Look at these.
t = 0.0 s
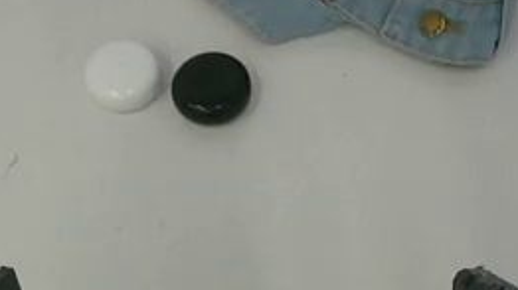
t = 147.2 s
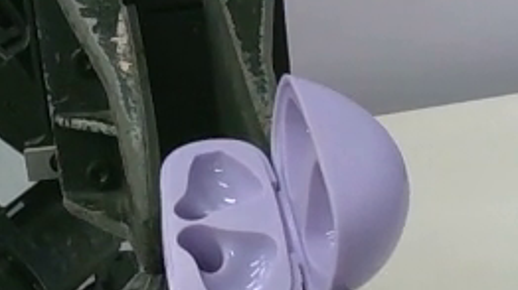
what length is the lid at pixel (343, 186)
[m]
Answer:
0.032 metres
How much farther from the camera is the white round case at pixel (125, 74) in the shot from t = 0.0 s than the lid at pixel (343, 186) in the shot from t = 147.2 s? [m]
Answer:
0.373 metres
